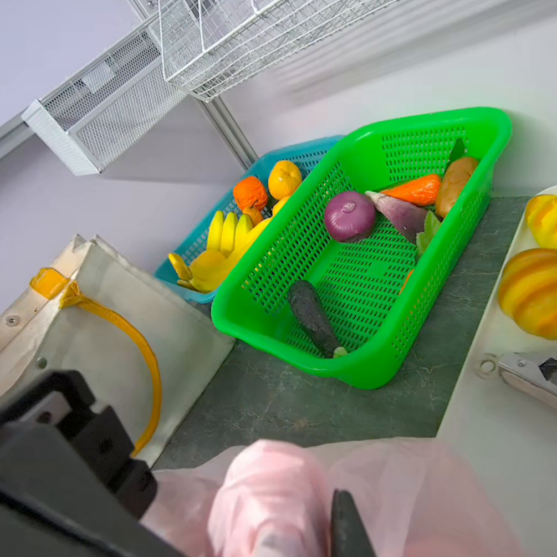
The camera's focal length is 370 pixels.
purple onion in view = yes
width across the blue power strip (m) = no blue power strip in this image
